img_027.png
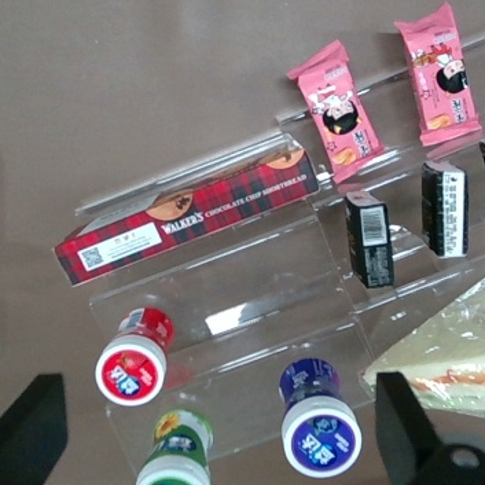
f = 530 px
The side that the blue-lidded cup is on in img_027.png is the right.
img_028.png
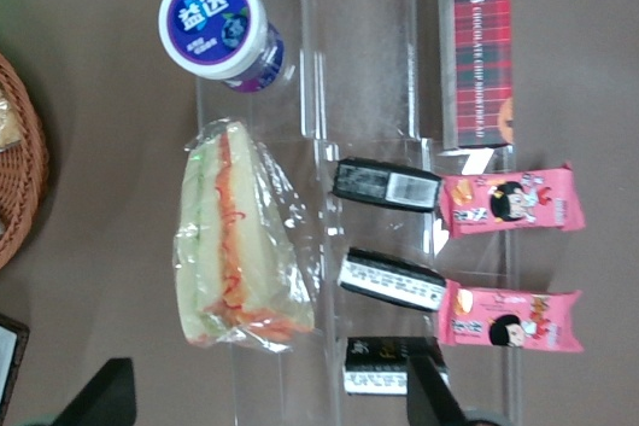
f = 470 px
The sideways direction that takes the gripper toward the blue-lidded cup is left.
